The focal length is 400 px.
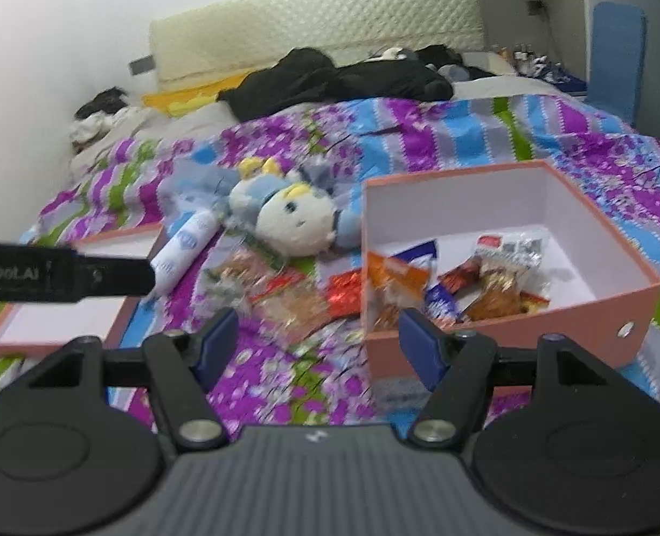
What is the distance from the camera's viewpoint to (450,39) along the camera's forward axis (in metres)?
1.790

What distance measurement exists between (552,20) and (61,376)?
2.443m

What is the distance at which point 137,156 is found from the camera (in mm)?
1002

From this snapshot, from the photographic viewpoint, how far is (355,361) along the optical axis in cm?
45.5

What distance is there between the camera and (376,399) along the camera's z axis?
1.239 feet

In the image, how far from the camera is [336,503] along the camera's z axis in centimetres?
4.6

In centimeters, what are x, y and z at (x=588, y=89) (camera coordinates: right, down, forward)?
(132.3, -85.2, 155.8)

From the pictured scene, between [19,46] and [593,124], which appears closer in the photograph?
[593,124]

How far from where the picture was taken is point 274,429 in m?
0.060

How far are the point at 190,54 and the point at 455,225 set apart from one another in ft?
6.195

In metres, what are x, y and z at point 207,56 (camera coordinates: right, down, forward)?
(-0.662, -1.123, 1.853)

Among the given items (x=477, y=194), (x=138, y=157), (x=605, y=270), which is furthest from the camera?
(x=138, y=157)

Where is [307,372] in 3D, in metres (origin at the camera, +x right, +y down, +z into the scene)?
(-0.025, 0.122, 0.456)

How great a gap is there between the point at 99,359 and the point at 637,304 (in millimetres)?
408

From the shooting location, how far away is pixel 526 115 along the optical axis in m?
0.823

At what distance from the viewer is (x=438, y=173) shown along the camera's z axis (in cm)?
58.8

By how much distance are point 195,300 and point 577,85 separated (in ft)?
6.526

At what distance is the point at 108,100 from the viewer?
188.1 centimetres

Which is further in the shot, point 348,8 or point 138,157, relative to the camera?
point 348,8

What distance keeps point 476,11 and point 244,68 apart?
1299 millimetres

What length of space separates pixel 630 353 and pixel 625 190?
0.441 m

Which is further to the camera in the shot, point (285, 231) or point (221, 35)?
point (221, 35)

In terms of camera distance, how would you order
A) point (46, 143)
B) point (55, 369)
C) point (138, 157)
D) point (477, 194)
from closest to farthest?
point (55, 369) → point (477, 194) → point (138, 157) → point (46, 143)
